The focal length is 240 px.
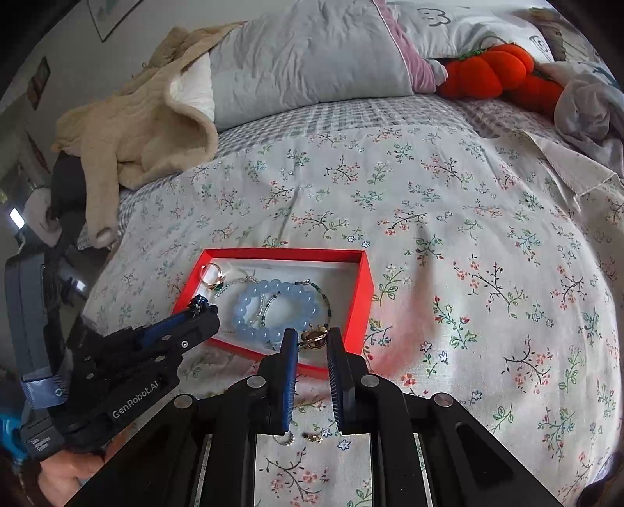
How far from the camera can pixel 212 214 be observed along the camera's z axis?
42.1 centimetres

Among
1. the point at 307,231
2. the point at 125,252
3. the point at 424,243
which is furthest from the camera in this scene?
the point at 125,252

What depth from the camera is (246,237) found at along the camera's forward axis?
1.073 ft

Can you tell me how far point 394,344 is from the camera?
0.615ft

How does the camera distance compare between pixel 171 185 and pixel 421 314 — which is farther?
pixel 171 185

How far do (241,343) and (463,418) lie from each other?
0.171 m

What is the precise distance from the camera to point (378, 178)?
330 millimetres

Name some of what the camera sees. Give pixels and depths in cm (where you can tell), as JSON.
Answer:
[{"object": "small gold earring", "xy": [312, 338]}, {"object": "small stud", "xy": [314, 436], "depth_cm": 16.0}, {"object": "small ring", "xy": [286, 438]}, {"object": "red box", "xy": [360, 300], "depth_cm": 16.9}]

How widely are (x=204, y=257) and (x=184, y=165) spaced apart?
0.351m

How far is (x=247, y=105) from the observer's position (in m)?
0.550

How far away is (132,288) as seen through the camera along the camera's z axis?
0.344m

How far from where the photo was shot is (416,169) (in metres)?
0.312

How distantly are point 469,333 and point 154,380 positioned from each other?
22.6 cm

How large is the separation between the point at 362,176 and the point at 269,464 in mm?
378

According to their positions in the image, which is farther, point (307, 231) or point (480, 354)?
point (307, 231)

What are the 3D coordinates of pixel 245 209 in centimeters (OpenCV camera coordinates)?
(-11.7, -11.3, 39.4)

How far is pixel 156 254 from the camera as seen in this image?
37.9 centimetres

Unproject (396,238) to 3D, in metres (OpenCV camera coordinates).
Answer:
(0.090, -0.039, 0.246)
